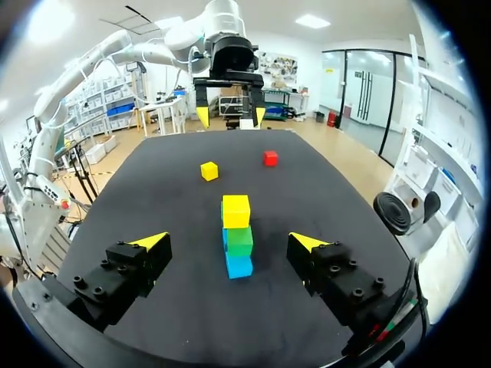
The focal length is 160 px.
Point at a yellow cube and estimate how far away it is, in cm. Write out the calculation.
Location: (235, 205)
Opposite edges: (236, 195), (236, 228)
Apparent size = 228 - 195 = 33 px
Actual size ≈ 4.0 cm
Distance from the camera = focal length × actual size / apparent size = 160 × 4.0 / 33 = 19.4 cm
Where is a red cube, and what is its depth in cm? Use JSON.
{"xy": [270, 155], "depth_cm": 42.6}
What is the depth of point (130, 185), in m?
0.355
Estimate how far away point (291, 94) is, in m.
3.786
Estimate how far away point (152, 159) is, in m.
0.465
